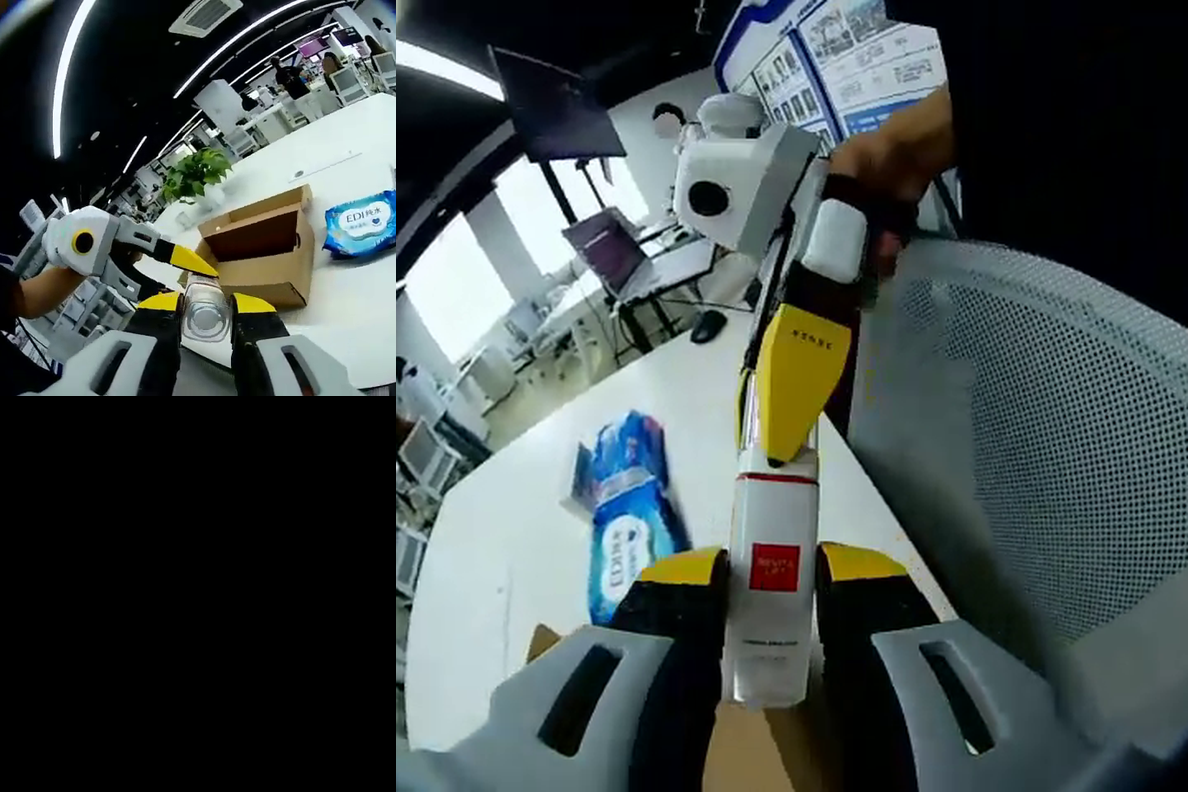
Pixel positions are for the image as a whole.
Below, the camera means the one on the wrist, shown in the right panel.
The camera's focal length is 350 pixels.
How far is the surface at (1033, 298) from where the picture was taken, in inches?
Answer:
6.6 inches.
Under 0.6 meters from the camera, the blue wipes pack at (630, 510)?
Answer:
Yep.
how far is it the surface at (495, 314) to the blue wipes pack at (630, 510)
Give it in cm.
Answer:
519.9 centimeters.
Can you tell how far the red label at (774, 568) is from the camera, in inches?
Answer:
3.9 inches.
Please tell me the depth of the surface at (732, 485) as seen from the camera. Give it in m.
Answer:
0.392 meters.
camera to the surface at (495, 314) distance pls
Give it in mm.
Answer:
3484 millimeters.
